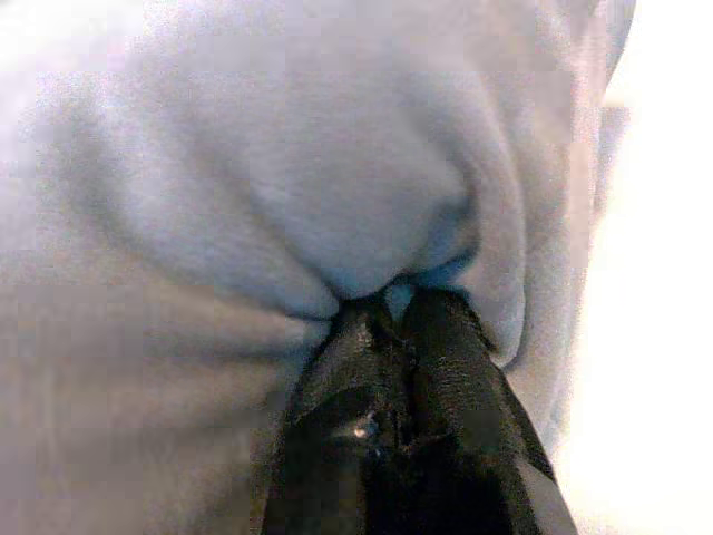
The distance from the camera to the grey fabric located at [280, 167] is 6.5 cm.
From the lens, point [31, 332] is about 5.7 cm away.
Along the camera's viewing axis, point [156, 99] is 6.4 cm out.
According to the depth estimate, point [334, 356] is 7.4 cm from the camera.
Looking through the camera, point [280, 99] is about 6.4 cm away.
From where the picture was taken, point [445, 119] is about 7.0 cm away.
